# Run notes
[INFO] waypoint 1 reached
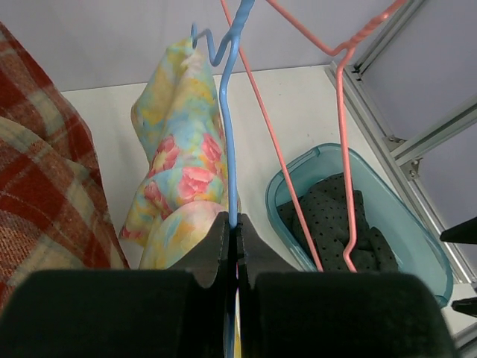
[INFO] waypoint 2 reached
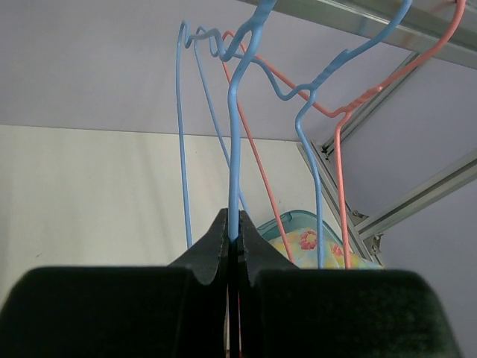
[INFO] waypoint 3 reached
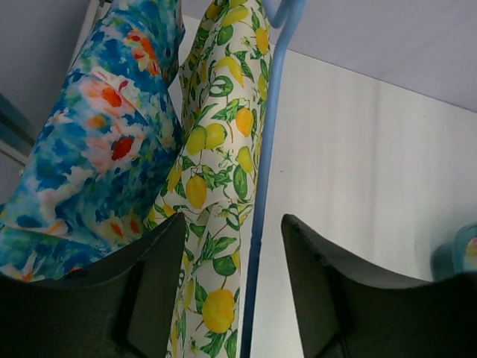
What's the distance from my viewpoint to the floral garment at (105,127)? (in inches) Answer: 8 in
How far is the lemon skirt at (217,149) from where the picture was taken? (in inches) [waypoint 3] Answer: 8 in
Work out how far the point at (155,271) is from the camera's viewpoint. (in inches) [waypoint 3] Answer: 4 in
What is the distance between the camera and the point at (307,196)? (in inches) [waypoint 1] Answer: 22 in
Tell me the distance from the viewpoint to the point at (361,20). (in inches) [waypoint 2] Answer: 6 in
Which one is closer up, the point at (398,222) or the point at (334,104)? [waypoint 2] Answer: the point at (398,222)
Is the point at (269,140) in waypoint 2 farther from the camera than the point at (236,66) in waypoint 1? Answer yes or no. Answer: yes
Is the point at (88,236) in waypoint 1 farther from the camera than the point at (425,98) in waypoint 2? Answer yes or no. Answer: no
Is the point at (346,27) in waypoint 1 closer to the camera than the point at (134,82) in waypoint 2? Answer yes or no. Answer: no
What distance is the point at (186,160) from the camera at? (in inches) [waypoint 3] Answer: 8 in
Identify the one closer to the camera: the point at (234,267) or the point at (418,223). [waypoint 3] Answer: the point at (234,267)
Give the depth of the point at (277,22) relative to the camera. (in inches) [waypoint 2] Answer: 21 in
